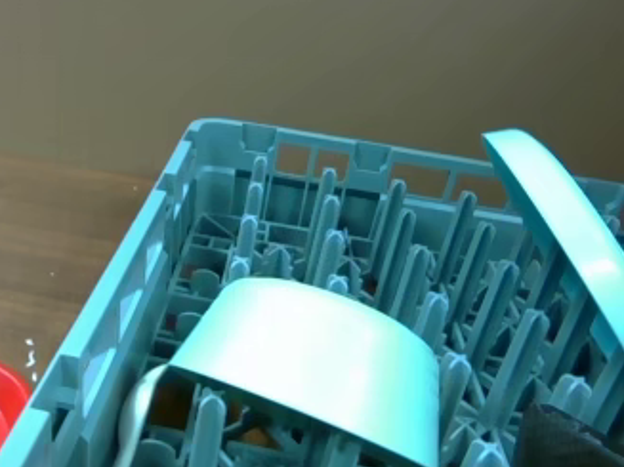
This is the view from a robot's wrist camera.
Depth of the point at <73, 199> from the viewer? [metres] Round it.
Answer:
0.54 m.
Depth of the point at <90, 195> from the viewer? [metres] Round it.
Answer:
0.55 m.
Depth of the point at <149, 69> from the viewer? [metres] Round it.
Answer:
0.56 m.
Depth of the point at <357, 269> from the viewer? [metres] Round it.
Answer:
0.45 m.
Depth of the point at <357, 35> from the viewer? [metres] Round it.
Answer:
0.55 m.
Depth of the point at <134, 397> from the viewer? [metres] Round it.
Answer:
0.28 m.
